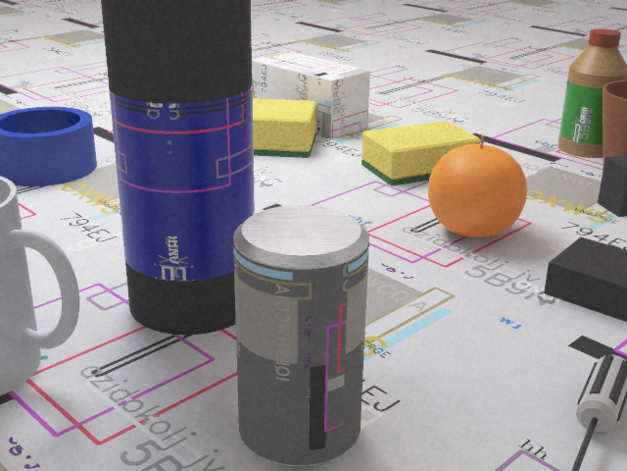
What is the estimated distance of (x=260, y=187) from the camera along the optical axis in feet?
2.53

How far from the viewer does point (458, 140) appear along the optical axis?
79.1cm

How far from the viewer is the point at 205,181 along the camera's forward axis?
495 mm

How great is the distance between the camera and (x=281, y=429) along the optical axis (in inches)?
16.12

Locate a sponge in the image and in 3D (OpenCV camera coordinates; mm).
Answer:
[410, 150], at (91, -79, 770)

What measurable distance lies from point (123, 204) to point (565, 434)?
0.30 m

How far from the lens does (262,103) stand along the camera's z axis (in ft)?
2.88

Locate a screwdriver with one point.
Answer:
(602, 399)

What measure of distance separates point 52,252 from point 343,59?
86.2 centimetres

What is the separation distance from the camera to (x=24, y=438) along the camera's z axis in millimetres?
441

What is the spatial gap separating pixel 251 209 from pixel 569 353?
0.734ft

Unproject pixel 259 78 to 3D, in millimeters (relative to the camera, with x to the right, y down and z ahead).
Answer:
(-63, -180, 948)

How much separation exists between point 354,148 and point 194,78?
423 mm

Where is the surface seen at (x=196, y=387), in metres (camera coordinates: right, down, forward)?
(-0.069, 0.089, 0.485)

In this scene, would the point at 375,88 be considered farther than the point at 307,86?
Yes

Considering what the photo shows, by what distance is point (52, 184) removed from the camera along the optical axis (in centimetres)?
76.8

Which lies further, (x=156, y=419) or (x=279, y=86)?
(x=279, y=86)

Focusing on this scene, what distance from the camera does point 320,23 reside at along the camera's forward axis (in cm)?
149.8

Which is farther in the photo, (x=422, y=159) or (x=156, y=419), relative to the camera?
(x=422, y=159)
